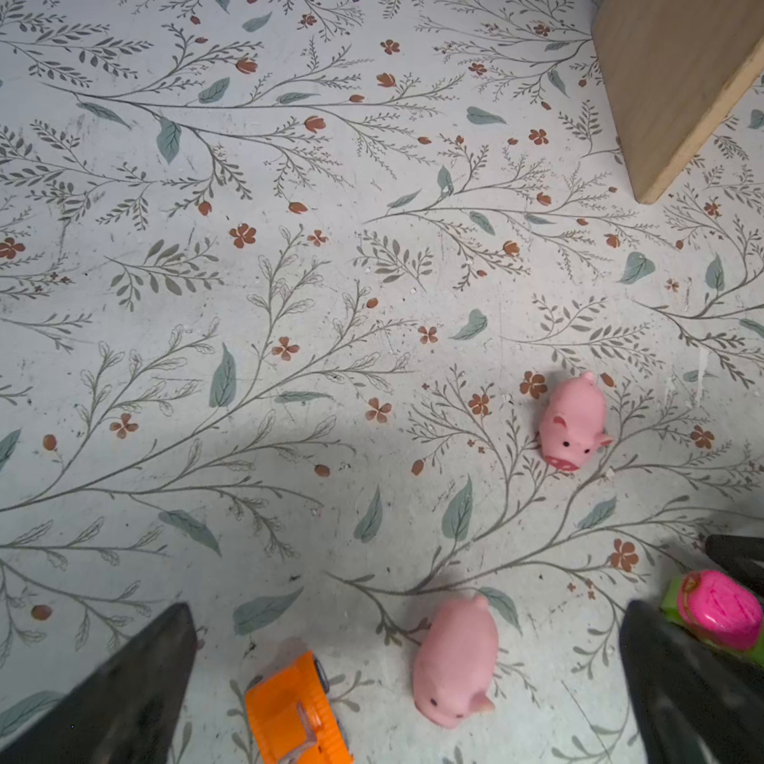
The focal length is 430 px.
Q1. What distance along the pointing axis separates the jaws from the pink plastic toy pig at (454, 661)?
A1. 4.6 cm

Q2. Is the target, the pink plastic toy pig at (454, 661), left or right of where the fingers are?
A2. right

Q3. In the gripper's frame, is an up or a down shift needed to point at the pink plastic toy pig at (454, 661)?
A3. down

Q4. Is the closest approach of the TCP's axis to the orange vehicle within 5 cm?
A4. nope

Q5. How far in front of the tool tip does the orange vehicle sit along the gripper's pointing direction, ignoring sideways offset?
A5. 2.4 cm

